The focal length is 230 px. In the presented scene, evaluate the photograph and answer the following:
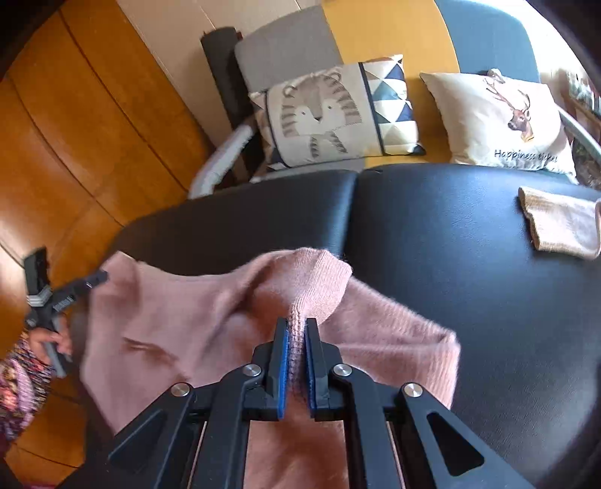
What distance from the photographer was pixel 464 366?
0.14 meters

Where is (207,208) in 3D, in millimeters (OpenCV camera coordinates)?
(-184, -112, 450)

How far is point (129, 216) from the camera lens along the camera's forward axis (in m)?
0.77

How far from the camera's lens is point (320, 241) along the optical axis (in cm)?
27.1

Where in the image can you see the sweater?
(169,320)

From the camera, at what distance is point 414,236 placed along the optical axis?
22.6 cm

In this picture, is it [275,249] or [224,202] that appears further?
[224,202]

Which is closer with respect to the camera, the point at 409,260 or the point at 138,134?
the point at 409,260

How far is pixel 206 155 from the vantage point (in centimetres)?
109.4

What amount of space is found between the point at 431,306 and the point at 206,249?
0.33m

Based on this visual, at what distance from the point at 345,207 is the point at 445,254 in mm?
141

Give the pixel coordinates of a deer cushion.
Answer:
(500,120)

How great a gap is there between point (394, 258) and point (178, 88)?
1.37 m

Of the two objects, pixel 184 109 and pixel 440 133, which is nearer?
pixel 440 133

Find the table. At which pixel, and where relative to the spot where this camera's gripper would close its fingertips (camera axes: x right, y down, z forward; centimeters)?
[451, 282], offset (14.4, -1.8, 5.1)

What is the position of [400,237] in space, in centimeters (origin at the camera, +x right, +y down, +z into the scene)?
(11.4, -2.7, 23.1)

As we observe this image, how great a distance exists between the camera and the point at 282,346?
88mm

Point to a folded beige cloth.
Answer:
[560,226]

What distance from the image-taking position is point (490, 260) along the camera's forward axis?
171 millimetres

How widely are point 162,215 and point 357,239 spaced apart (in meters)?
0.55

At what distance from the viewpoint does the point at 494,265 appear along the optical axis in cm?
16.6
